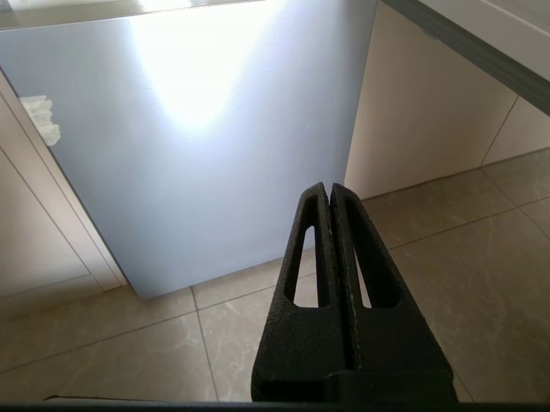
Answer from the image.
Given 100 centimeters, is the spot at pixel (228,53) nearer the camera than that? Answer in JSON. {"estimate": true}
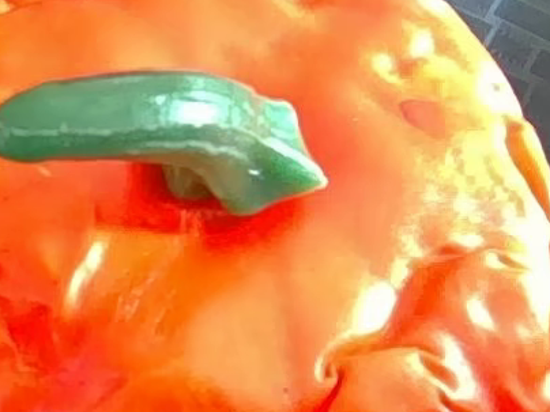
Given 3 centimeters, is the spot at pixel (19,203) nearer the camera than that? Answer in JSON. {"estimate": false}
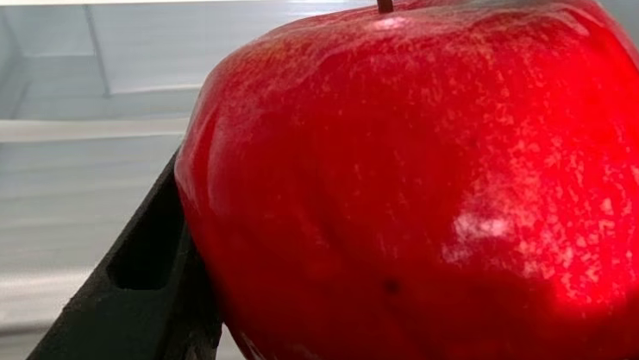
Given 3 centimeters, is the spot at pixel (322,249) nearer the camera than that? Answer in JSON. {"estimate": false}
